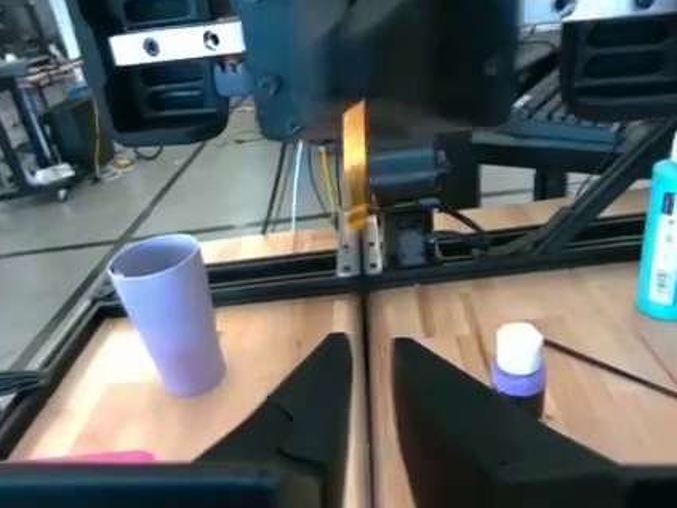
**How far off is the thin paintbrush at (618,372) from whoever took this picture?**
~42.0 centimeters

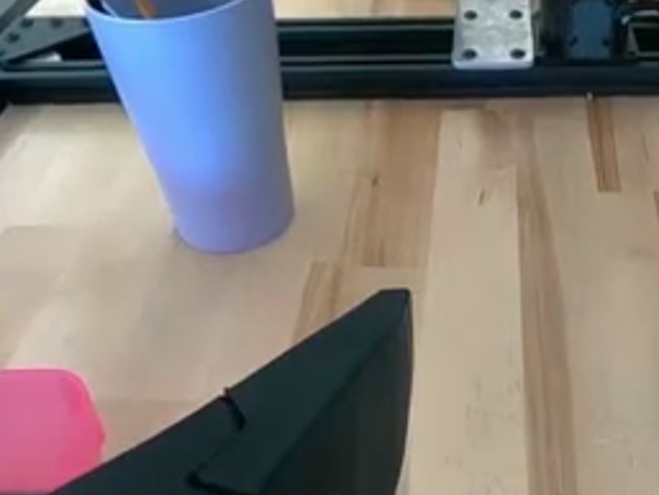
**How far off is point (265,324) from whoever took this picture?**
~39.1 centimeters

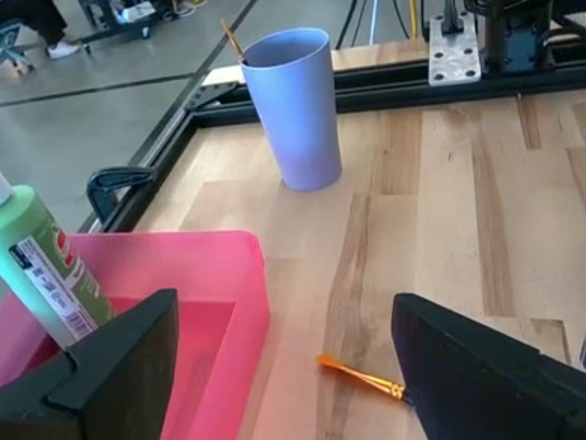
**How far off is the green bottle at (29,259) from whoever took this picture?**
~29.7 centimeters

